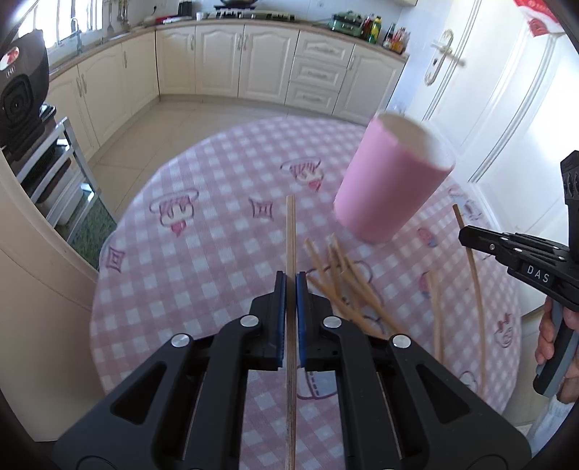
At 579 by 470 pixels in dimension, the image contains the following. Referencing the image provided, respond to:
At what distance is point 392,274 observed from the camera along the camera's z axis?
0.200 meters

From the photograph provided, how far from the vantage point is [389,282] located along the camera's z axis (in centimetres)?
19.4

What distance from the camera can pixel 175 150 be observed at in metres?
1.238

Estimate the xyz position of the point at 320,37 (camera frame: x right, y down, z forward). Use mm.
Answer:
(201, -1295, 1156)

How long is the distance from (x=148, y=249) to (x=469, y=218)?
433mm

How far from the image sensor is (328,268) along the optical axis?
192mm

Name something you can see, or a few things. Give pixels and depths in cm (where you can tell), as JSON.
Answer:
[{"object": "white door", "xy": [507, 109]}, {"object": "tall pink cup", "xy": [387, 188], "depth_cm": 16.2}, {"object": "pink checked cloth", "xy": [217, 224], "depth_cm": 19.8}, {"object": "black appliance", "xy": [18, 98]}]

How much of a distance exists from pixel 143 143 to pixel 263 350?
65.59 inches

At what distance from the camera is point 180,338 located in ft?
0.214

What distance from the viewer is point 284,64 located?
136.5 cm

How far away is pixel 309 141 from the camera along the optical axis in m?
0.299

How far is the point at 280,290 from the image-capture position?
4.01 inches

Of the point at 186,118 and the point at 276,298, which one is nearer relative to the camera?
the point at 276,298

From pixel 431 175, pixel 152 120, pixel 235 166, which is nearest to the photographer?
pixel 431 175

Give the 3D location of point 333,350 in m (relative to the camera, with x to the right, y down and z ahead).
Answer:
(0.014, 0.044, 0.067)

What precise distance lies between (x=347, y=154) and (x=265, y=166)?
4.74 inches

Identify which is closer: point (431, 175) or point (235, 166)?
point (431, 175)
